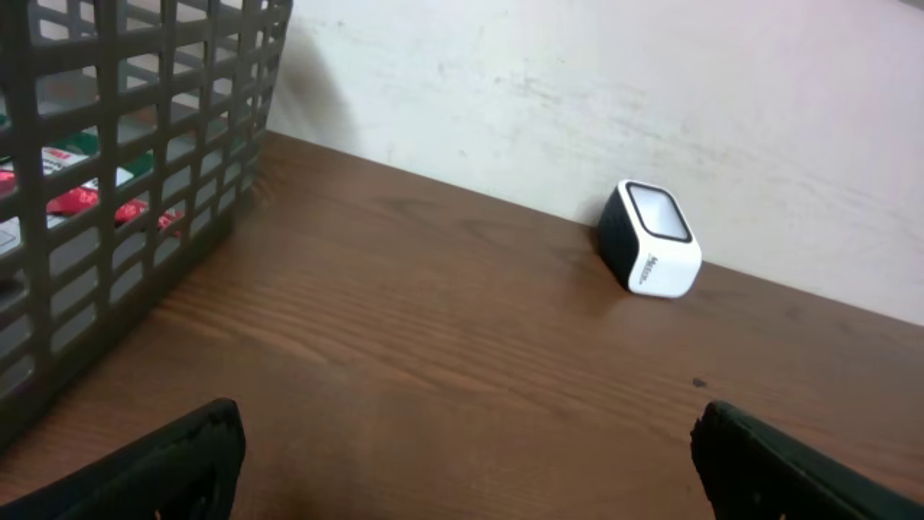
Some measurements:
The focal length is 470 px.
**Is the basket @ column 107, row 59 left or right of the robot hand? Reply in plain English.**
With the gripper as reference, the basket @ column 107, row 59 sits to the left.

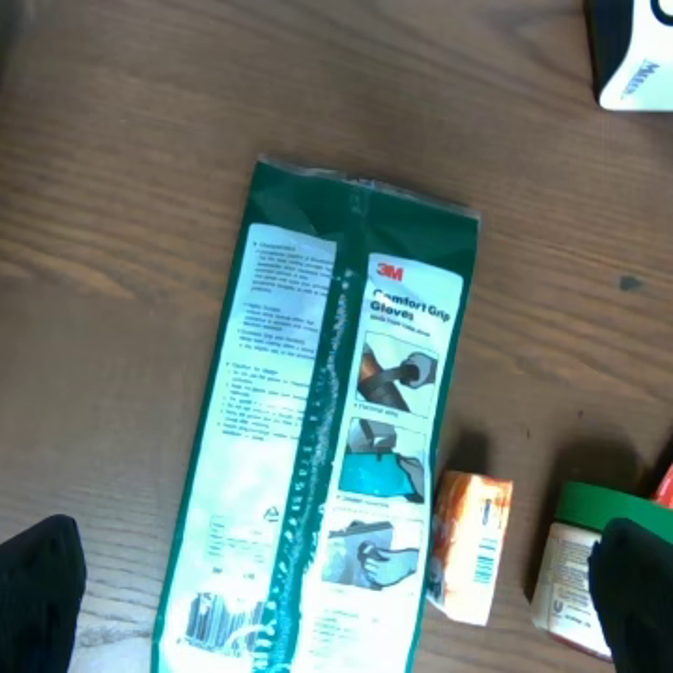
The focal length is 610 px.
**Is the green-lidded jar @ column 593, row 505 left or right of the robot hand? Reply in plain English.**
With the gripper as reference, the green-lidded jar @ column 593, row 505 sits to the right.

